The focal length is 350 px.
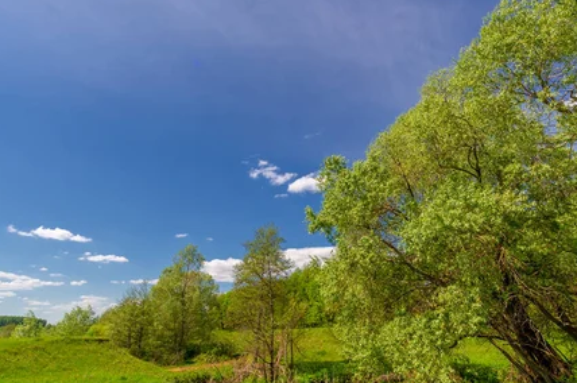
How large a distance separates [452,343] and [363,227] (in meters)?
5.77

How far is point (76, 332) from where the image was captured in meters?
79.3

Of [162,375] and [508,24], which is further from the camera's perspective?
[162,375]

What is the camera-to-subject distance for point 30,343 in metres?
39.6

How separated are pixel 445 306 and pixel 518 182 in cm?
571

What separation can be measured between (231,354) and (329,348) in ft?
45.0

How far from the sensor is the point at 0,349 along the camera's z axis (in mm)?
36370

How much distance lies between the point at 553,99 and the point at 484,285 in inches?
297

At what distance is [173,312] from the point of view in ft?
168

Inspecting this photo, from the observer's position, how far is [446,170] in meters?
17.3

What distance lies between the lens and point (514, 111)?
13785 millimetres

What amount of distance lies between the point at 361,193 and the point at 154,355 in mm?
46711

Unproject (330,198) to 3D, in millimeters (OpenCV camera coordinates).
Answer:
(1988, 370, 15851)

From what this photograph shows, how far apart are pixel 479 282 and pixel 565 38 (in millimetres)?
9076

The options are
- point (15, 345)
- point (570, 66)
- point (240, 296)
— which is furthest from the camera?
point (15, 345)

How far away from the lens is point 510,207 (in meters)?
11.1

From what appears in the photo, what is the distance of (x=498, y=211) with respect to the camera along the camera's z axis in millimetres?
11092

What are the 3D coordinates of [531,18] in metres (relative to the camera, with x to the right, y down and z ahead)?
(9.27, -6.56, 12.95)

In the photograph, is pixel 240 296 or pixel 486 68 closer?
pixel 486 68

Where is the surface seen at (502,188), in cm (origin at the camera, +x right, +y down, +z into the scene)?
(895, -12, 1413)

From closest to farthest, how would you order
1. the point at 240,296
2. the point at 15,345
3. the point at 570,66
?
the point at 570,66
the point at 240,296
the point at 15,345

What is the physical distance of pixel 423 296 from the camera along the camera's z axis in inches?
624
